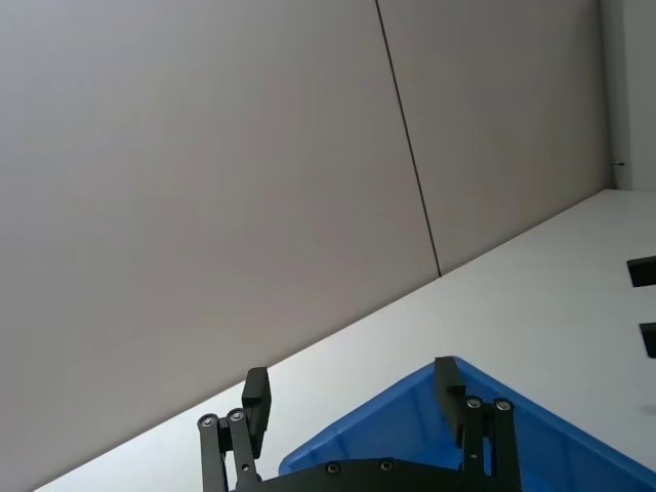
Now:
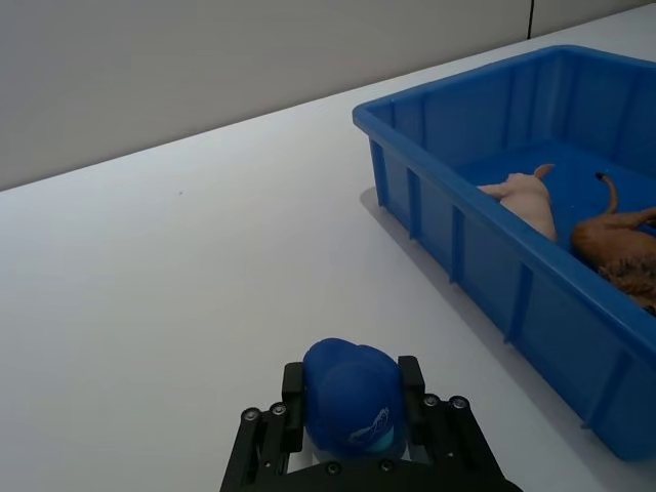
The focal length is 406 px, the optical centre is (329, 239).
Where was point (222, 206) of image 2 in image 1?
out of view
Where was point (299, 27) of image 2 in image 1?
[242, 317]
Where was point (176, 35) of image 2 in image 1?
[133, 350]
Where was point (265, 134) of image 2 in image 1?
hidden
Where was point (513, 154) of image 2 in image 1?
[432, 451]
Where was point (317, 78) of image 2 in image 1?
[263, 351]
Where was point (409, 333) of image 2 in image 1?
out of view
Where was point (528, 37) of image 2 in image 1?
[439, 274]
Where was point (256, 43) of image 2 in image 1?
[205, 338]
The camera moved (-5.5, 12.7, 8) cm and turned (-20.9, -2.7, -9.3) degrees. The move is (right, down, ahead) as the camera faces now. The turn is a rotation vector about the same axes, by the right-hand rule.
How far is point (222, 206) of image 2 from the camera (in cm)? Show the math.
Same point in image 1: out of view, so can't triangulate
Estimated depth ≈ 31.9 cm
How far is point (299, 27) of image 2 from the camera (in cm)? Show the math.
Same point in image 1: (242, 317)
Lens distortion: small
Corrected for the turn = (242, 317) rotated by (20.9, 2.7, 9.3) degrees = (262, 154)
Disparity in y = 154 - 27 = 127 px
Pixels from centre = 154 - 239 = -85 px
Depth = (focal length · move down - pixels from centre · move ahead) / disparity = (406 · 12.7 - (-85) · 8) / 127 = (5156.2 - (-680)) / 127 = 5836.2 / 127 = 46.0 cm
